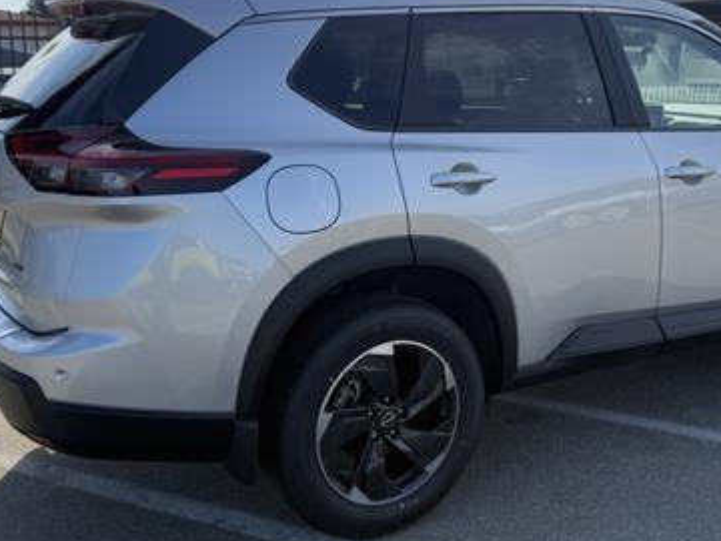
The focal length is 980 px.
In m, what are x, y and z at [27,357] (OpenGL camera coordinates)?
(-0.98, -0.25, -3.01)

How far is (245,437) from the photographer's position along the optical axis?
3086 millimetres

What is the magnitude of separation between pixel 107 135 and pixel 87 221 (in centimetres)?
26

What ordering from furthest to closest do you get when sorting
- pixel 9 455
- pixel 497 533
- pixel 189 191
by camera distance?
pixel 9 455 → pixel 497 533 → pixel 189 191

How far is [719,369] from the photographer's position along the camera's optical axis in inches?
195

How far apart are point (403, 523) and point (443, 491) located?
0.18 metres

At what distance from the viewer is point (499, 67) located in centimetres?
357

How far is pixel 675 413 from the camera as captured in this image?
440 cm

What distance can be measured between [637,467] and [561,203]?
1.15m

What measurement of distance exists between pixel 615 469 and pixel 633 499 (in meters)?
0.26

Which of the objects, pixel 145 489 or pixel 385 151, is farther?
pixel 145 489

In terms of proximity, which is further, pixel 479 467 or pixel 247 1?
pixel 479 467

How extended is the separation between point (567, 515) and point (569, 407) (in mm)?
1074

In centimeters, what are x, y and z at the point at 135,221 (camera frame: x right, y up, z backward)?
(-64, 14, -288)

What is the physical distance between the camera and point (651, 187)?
371 cm

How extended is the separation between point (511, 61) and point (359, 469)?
1.57m

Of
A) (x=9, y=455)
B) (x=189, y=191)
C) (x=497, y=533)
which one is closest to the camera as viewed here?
(x=189, y=191)

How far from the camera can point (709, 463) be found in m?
3.87

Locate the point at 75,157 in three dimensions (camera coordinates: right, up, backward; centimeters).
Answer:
(-82, 33, -291)

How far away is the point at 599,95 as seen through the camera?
12.2ft

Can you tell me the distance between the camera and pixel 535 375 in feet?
11.9

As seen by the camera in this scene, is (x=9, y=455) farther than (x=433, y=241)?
Yes

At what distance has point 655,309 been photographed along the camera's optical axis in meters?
3.87
